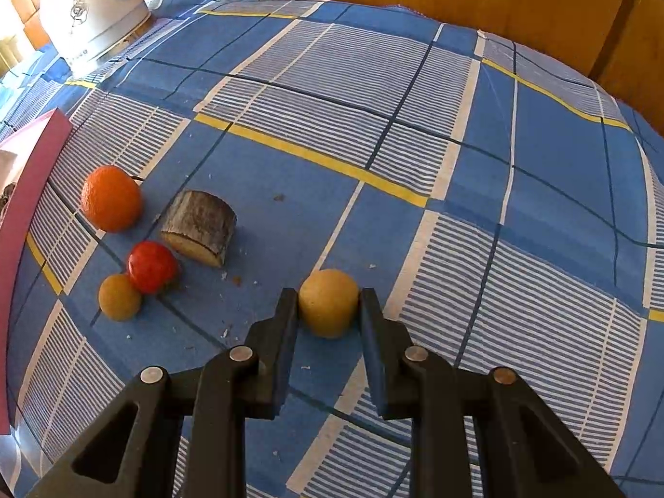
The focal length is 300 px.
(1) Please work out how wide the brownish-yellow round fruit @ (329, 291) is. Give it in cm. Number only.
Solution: 2.3
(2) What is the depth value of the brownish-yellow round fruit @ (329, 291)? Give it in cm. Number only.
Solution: 10.9
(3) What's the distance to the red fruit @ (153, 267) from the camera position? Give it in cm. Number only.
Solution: 12.0
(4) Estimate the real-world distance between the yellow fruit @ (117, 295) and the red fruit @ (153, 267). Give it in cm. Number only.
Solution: 2.6
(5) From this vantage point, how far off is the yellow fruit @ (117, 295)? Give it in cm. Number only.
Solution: 11.5
